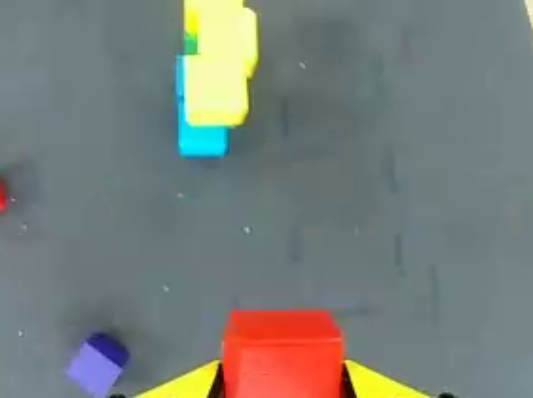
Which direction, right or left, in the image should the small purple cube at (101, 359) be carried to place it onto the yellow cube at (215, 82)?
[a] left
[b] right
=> [b] right
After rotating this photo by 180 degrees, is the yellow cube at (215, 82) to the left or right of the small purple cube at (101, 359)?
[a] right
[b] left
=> [b] left
